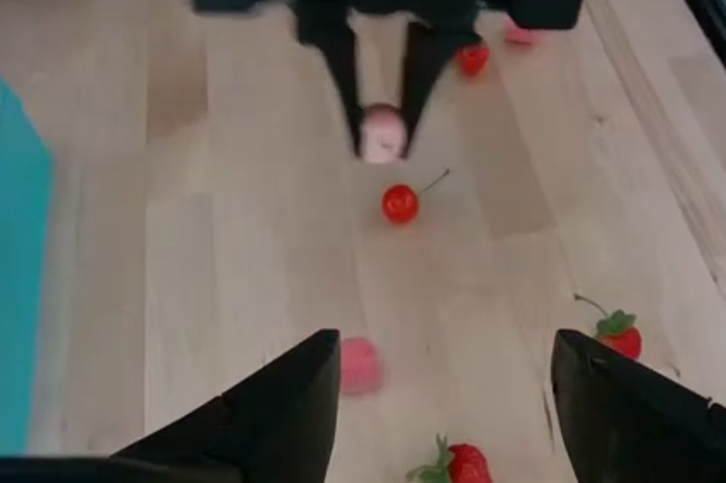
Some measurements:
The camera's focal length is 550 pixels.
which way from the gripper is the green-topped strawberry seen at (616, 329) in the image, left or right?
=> right
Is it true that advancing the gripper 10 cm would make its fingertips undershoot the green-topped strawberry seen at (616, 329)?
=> yes
